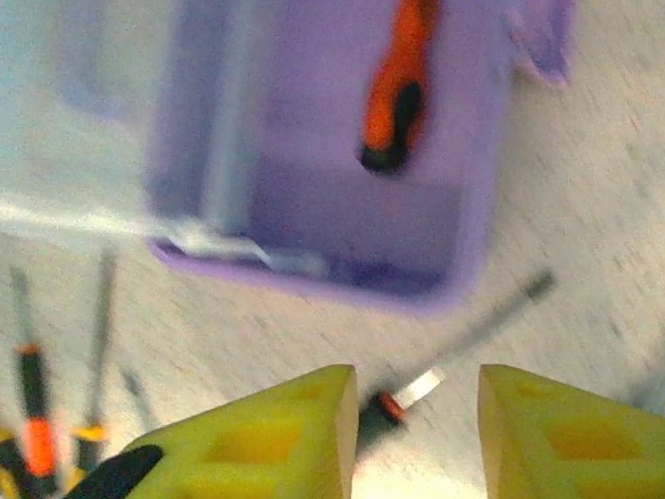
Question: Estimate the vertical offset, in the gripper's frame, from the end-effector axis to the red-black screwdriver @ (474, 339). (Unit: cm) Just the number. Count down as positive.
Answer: +11

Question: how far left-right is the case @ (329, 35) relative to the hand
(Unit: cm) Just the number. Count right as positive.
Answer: -5

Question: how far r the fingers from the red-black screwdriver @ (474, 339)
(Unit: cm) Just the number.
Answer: 18

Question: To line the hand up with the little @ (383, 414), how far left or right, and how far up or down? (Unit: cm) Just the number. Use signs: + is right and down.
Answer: (-1, +13)

